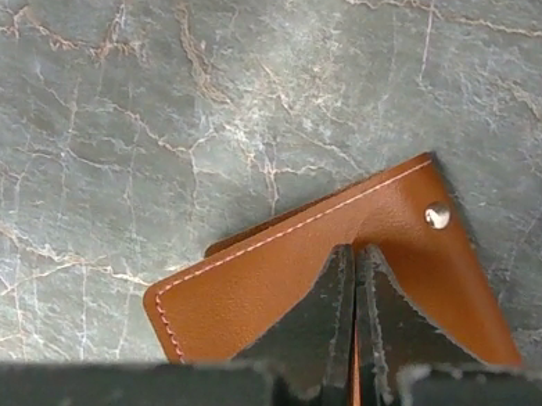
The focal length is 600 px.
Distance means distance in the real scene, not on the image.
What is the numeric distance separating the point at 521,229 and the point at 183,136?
9.7 cm

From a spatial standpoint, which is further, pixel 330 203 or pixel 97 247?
pixel 97 247

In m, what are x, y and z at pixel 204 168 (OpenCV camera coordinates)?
(-0.018, -0.010, 0.175)

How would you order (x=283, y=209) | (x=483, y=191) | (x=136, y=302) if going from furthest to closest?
(x=136, y=302) → (x=283, y=209) → (x=483, y=191)

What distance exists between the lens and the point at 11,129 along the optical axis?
19.7cm

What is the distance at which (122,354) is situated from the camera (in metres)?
0.193

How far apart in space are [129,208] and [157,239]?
0.041 ft

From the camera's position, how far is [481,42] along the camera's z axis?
5.64 inches

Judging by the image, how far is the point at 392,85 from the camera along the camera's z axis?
0.153 meters

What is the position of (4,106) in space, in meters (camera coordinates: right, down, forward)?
(-0.080, -0.030, 0.197)

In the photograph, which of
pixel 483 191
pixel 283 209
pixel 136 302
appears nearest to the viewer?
pixel 483 191

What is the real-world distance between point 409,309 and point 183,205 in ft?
0.310

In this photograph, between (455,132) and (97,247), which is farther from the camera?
(97,247)

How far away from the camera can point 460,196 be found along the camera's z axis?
0.492ft

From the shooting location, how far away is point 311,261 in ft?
0.494

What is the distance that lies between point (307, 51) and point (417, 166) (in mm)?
44

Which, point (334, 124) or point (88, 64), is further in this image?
point (88, 64)

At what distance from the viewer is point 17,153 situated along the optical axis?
0.197 m

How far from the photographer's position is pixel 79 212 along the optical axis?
192 mm

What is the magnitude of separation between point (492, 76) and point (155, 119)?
95 mm

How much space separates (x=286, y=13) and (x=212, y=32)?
0.072 feet

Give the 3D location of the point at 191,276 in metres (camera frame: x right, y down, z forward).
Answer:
(-0.020, 0.019, 0.159)

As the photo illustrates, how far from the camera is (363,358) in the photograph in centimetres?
8.1
